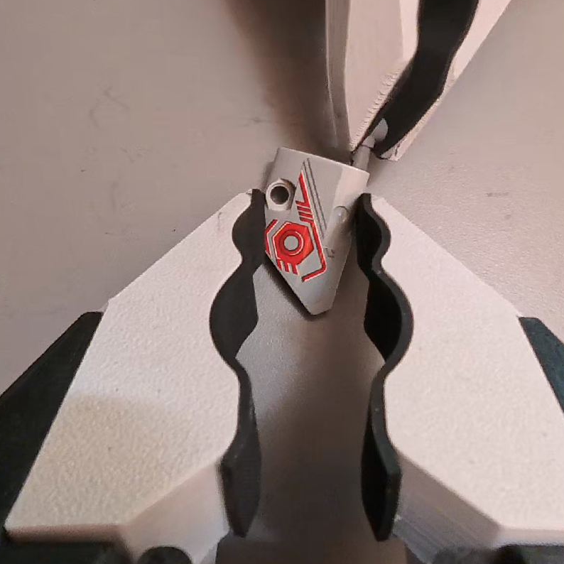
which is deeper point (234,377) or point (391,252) point (391,252)
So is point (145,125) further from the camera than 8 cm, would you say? yes
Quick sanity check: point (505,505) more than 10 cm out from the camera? no
